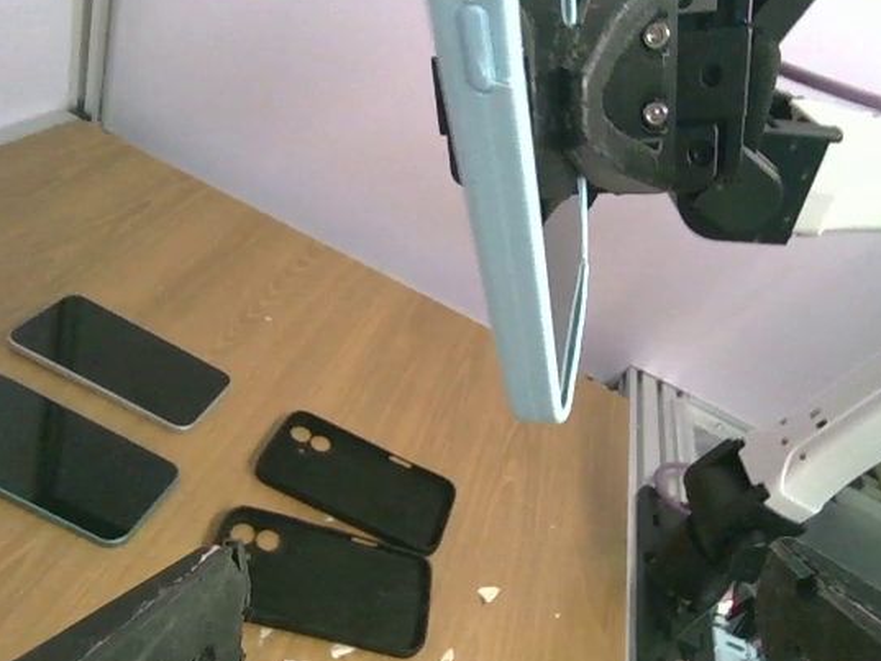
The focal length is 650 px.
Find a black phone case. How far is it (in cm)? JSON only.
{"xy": [340, 474], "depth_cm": 50.2}
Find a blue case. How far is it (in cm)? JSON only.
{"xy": [537, 312], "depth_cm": 11.8}
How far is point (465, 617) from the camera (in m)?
0.467
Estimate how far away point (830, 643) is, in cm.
7.3
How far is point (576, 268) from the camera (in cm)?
17.0
